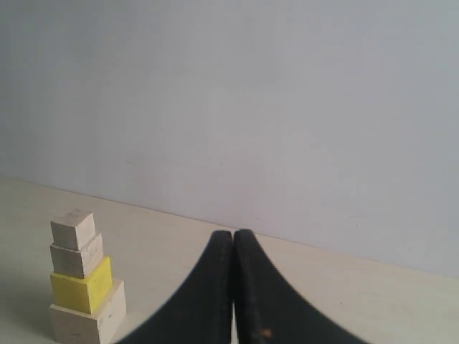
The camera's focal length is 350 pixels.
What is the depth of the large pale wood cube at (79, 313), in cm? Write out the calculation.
Actual size ≈ 11.3 cm
Edges: (51, 317), (125, 309)
Apparent size = √((125 − 51)² + (317 − 309)²) = 74 px
Depth = focal length × actual size / apparent size = 350 × 11.3 / 74 = 53.4 cm
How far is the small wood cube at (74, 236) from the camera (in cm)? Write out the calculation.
Actual size ≈ 5.2 cm
Edges: (70, 212), (77, 250)
Apparent size = √((77 − 70)² + (250 − 212)²) = 39 px
Depth = focal length × actual size / apparent size = 350 × 5.2 / 39 = 46.7 cm
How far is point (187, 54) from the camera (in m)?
0.70
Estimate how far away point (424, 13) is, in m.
0.55
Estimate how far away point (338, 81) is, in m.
0.63
